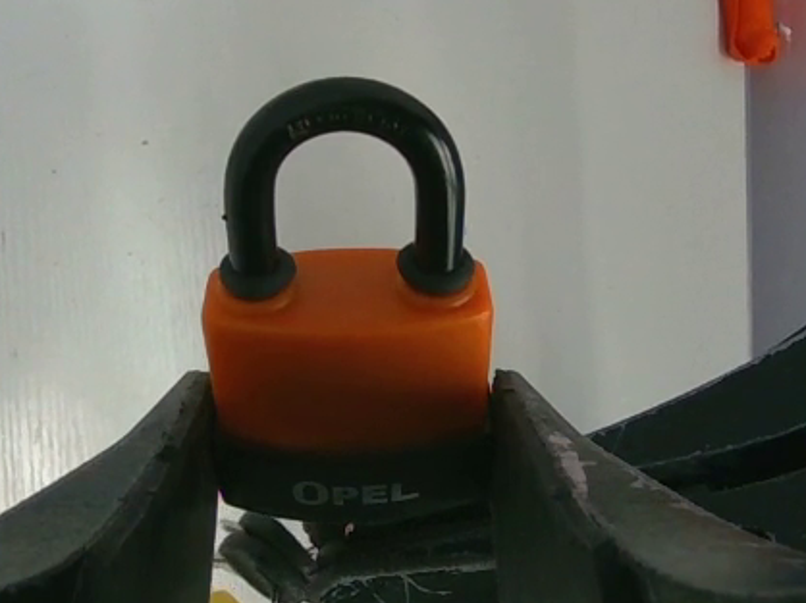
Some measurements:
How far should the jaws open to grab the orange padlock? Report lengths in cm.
4.0 cm
